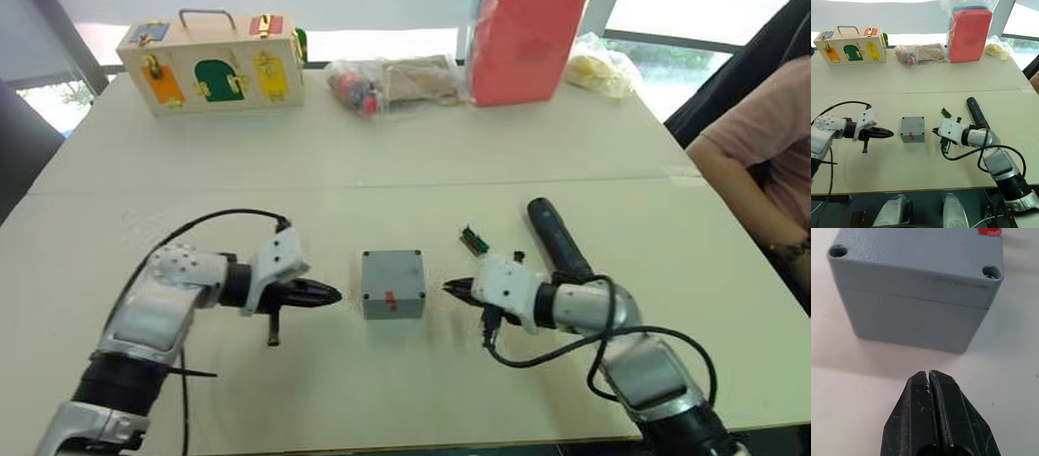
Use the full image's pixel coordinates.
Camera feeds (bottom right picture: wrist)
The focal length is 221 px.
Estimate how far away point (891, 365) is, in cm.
13.3
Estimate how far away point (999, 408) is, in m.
0.119
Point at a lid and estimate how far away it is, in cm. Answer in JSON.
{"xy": [917, 253], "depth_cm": 9.1}
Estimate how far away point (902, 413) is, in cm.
6.9
